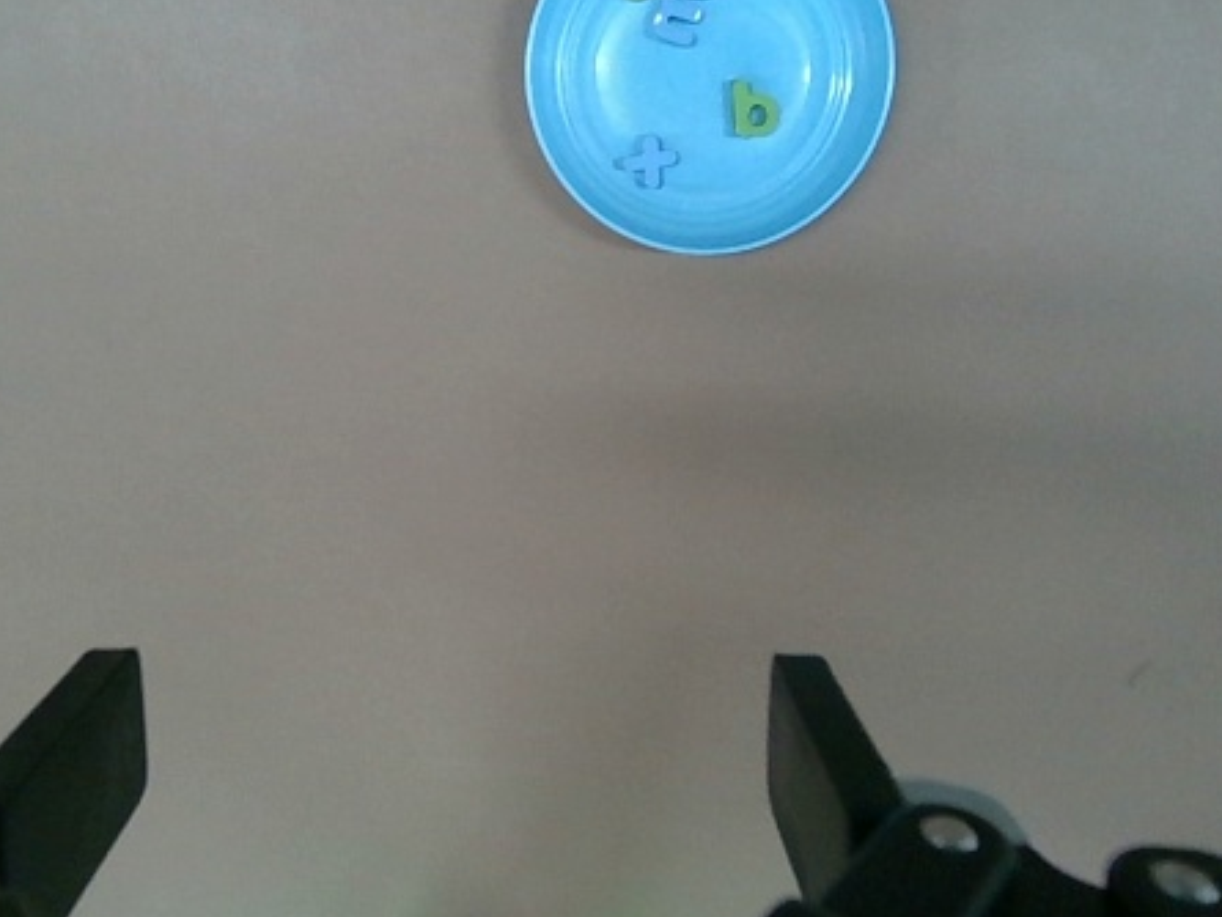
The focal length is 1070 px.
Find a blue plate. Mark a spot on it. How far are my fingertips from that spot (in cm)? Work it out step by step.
Where the fingertips would meet: at (455, 716), depth ~ 16.4 cm
Blue plate: at (712, 56), depth ~ 59.6 cm
Ahead = object depth - fingertip depth = 59.6 - 16.4 = 43.2 cm
Right of the fingertips ~ 11.7 cm
Down from the fingertips ~ -20.6 cm
Straight-line distance = sqrt(ahead**2 + right**2 + down**2) = sqrt(43.2**2 + 11.7**2 + (-20.6)**2) = 49.3 cm
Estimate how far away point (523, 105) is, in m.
0.607
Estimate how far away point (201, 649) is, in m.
0.670
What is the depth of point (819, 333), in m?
0.626
